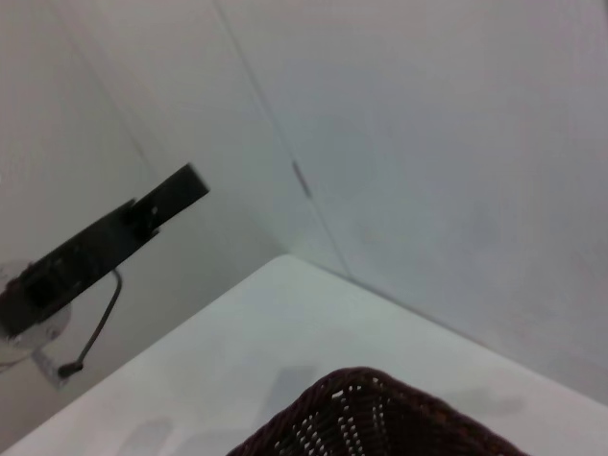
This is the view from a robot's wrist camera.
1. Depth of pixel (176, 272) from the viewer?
Close to 113.2 cm.
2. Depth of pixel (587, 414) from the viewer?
Close to 40.1 cm.
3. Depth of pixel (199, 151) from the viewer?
Close to 85.7 cm.
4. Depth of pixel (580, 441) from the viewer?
Close to 39.0 cm.
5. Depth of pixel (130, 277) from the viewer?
Close to 108.4 cm.
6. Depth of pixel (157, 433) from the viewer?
Close to 63.3 cm.
